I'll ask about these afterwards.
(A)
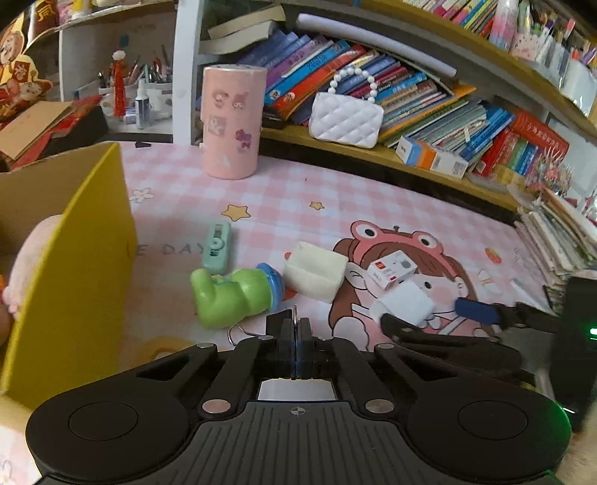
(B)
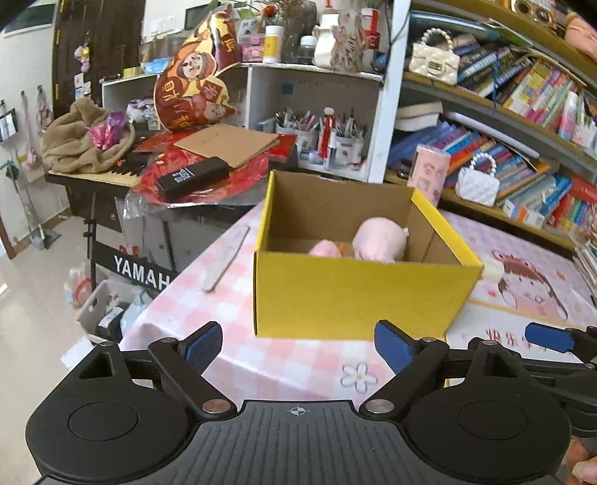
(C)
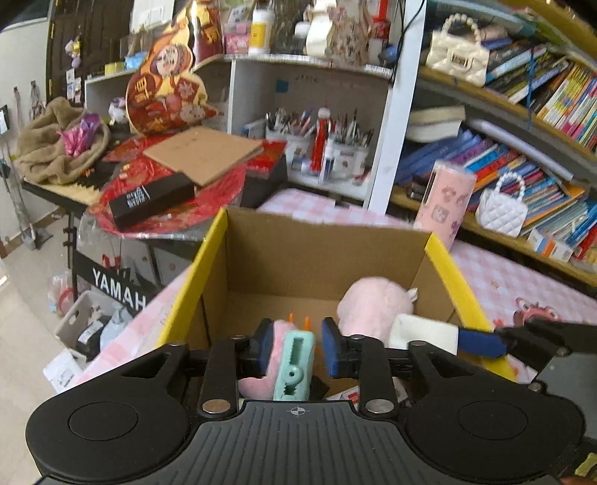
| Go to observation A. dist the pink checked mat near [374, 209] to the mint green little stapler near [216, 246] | 25 cm. |
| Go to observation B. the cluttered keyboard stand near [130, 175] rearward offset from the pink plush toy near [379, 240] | 27 cm. |
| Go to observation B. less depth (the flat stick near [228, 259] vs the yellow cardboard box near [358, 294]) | The yellow cardboard box. |
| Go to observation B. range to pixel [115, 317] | 99 cm. |
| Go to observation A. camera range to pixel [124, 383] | 6 cm. |
